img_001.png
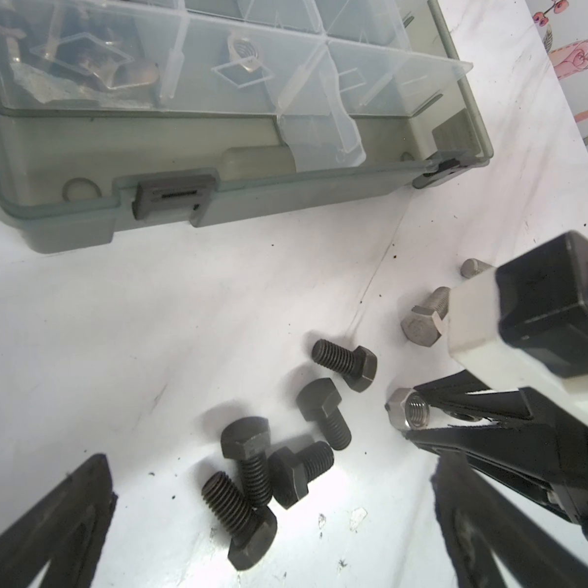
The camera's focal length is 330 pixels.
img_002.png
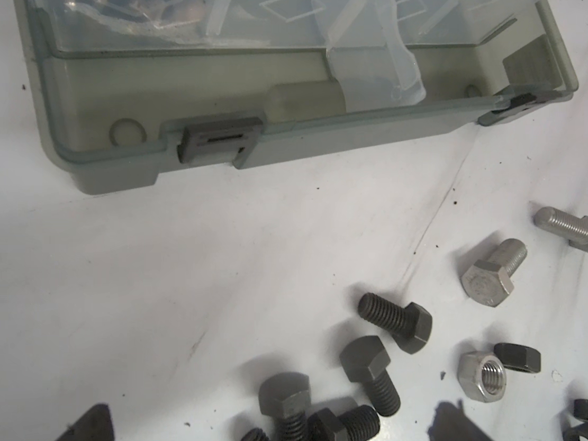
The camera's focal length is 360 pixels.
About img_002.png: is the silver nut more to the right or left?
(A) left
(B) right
B
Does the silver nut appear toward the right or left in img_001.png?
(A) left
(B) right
B
